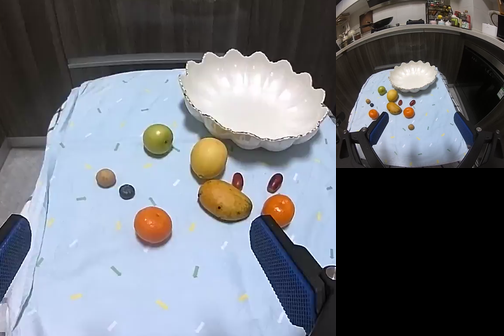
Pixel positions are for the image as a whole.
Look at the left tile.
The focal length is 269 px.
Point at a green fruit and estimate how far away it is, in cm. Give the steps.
Location: (157, 140)
Endpoints: (157, 123), (157, 156)
Span in pixels = 156 − 123 = 33 px
Actual span ≈ 5.1 cm
Distance from the camera = focal length × actual span ÷ span in pixels = 269 × 5.1 ÷ 33 = 41.6 cm
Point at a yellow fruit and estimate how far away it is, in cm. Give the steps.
Location: (209, 157)
Endpoints: (190, 158), (227, 158)
Span in pixels = 227 − 190 = 37 px
Actual span ≈ 5.3 cm
Distance from the camera = focal length × actual span ÷ span in pixels = 269 × 5.3 ÷ 37 = 38.5 cm
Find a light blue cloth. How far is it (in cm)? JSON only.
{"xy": [144, 302], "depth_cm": 26.5}
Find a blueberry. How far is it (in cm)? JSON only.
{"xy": [127, 192], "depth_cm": 37.1}
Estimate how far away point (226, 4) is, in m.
0.679
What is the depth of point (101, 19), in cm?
73.8
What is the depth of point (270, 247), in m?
0.085
